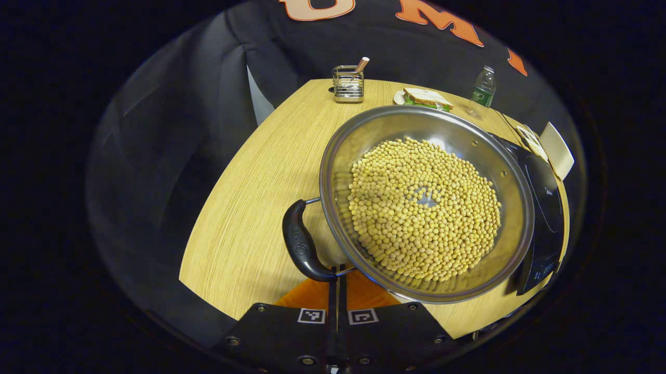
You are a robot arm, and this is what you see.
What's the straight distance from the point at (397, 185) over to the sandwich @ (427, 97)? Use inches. ~11.3 in
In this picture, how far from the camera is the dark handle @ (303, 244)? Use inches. It's about 4.4 in away.
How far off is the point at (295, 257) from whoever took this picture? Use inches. Looks like 4.2 in.
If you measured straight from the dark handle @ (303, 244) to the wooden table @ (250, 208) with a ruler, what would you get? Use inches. Around 5.0 in.
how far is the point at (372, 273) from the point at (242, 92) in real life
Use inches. Estimated: 30.5 in.
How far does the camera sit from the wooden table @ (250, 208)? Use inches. The depth is 7.8 in.
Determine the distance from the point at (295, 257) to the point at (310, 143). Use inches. 8.2 in or so.
